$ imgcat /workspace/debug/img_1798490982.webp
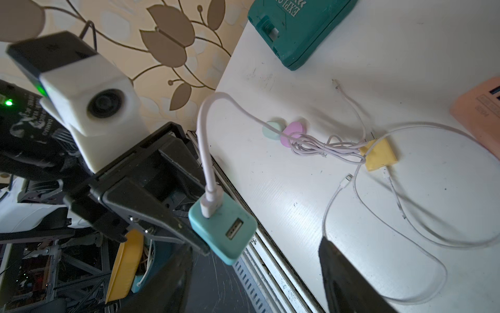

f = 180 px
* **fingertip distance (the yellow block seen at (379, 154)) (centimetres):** 27
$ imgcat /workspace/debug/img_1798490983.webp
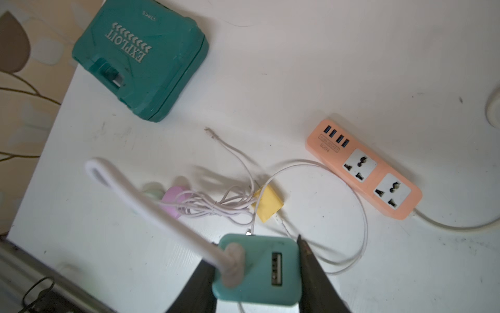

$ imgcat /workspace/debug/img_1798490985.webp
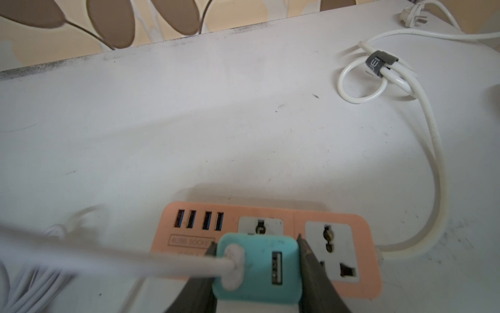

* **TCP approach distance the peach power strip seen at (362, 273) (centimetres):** 1
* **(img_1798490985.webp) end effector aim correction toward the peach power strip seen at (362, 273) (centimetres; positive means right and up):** (+7, -3)
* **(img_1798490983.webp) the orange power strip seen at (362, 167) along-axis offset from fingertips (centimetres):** 15
